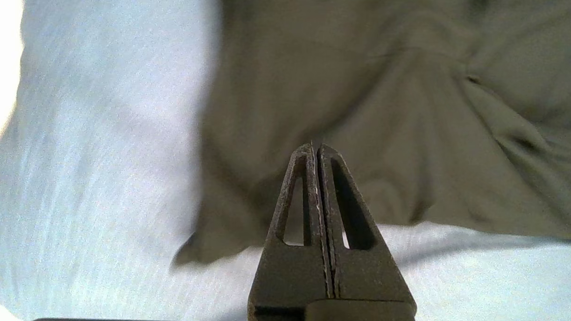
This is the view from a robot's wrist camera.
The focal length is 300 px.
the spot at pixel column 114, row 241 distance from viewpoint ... 206 mm
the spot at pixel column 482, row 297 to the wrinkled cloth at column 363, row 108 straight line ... 209 mm
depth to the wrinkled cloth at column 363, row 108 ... 208 mm
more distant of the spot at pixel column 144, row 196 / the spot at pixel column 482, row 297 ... The spot at pixel column 482, row 297
